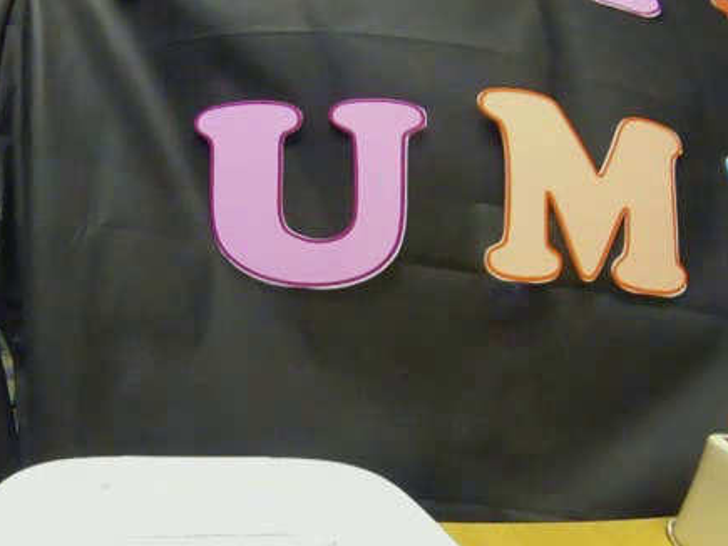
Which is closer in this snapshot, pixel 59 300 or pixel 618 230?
pixel 59 300

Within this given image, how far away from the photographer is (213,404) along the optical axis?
65.6 centimetres

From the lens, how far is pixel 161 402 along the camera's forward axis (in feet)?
2.101

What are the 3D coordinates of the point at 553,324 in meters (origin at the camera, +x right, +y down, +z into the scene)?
(0.256, 0.062, 0.691)

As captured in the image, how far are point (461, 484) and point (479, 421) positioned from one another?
0.103 meters

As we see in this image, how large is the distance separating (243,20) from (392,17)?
212 mm

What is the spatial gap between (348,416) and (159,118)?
20.84 inches

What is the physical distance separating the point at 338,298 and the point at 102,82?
0.488m

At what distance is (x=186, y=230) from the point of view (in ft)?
2.205

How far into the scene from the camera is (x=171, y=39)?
27.95 inches

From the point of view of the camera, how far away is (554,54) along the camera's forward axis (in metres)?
0.703

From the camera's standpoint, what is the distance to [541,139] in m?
0.692

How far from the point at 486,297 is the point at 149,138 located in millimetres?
504

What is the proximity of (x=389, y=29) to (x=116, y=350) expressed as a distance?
640mm

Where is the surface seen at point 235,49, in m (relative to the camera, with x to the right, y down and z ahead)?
(-0.153, -0.376, 0.708)

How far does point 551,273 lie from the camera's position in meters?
0.690

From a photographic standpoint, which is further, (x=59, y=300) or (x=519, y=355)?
(x=519, y=355)

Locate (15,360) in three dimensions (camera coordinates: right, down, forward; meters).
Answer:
(-0.465, 0.119, 0.602)

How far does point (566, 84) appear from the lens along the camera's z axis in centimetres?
69.8

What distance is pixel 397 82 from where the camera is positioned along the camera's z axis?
702 mm
